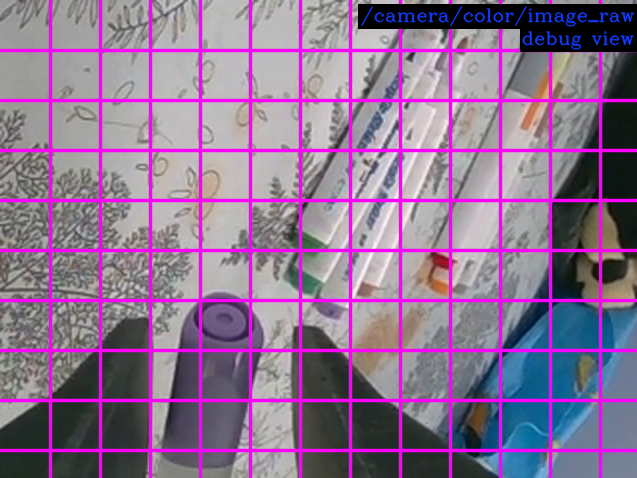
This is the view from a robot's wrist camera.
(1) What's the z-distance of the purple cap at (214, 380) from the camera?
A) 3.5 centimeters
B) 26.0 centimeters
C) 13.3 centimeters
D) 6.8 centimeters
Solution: C
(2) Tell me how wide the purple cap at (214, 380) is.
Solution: 1.2 centimeters
